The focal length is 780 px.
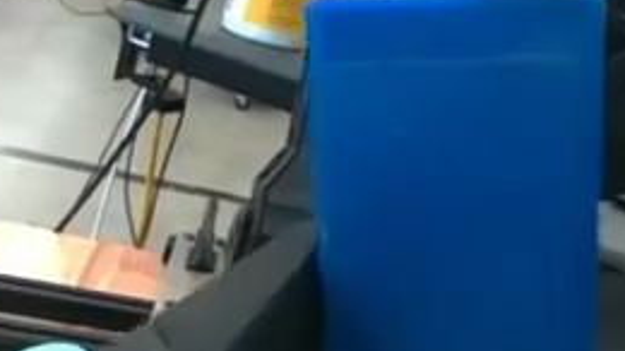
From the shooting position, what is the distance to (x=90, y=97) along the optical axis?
3189mm

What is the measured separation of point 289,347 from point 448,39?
0.039 metres

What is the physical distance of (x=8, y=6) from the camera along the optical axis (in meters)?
3.994

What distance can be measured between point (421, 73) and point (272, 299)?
0.032 meters

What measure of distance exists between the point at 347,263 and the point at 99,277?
1.896 ft

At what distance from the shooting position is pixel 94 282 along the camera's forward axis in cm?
63.7

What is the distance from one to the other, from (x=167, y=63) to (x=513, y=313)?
0.844 meters

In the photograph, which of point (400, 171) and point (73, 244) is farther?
point (73, 244)

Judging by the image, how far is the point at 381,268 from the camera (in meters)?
0.097

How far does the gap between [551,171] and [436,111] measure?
0.053 feet

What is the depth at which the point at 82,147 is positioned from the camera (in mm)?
2774

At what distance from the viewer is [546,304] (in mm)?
96

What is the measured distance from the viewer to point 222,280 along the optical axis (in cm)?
8.8

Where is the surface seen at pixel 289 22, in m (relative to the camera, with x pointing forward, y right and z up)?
(0.900, -0.023, 0.176)

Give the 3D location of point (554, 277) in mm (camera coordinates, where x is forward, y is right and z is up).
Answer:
(95, 30, -13)

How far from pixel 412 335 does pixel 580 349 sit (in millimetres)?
22

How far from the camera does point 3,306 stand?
0.593 metres

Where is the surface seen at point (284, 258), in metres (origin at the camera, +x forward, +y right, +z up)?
(0.092, -0.003, -0.009)

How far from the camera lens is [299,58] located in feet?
2.956
